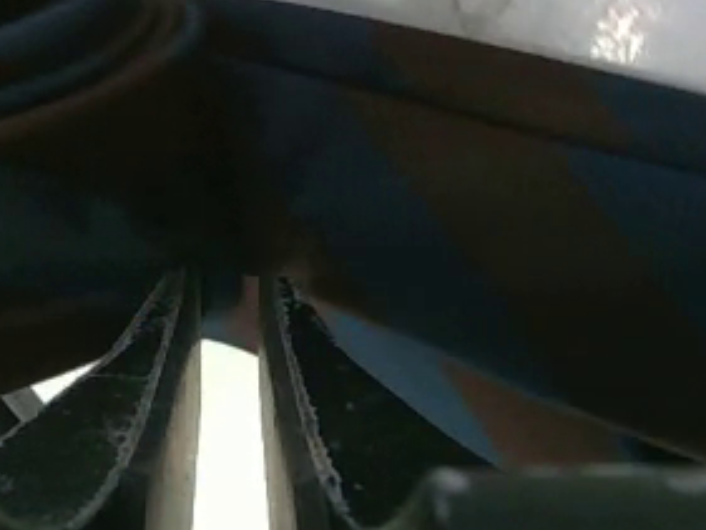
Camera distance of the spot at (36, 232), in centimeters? Roughly 12.2 cm from the viewpoint.
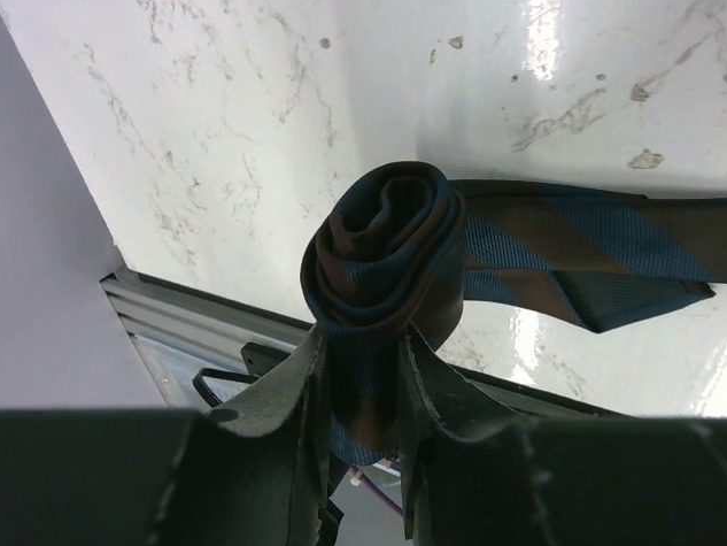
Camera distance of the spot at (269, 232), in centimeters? Roughly 30.5 cm from the viewpoint.
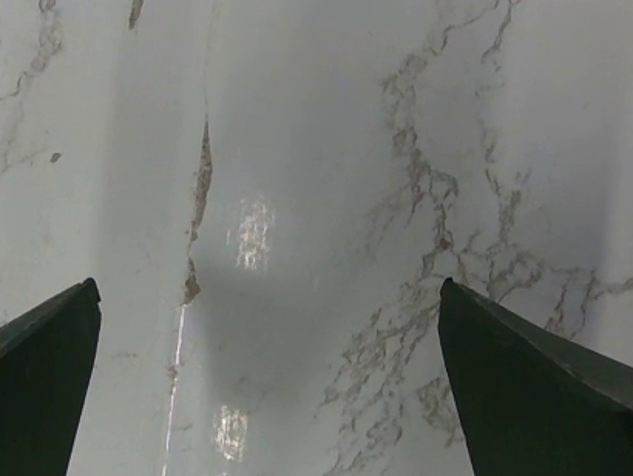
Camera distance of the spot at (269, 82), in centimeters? Roughly 17.5 cm from the viewpoint.
